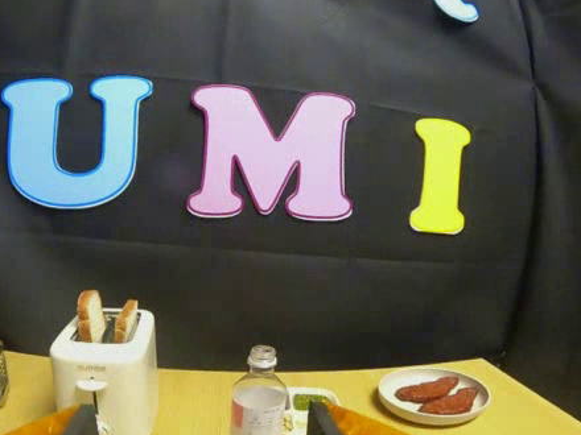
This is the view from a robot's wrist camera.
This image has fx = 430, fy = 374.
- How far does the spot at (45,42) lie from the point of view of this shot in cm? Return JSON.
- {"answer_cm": 70.8}
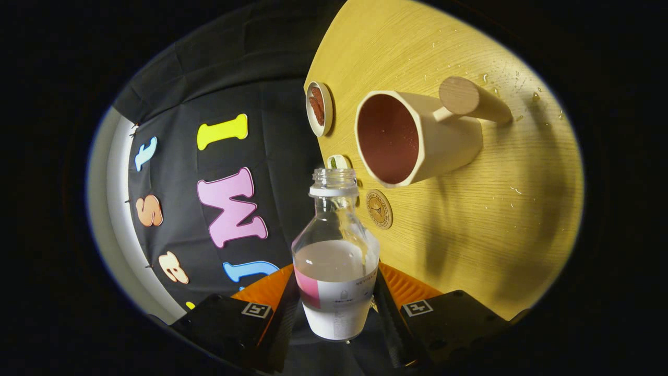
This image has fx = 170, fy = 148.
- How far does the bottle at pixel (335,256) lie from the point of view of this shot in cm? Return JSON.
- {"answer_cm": 9.4}
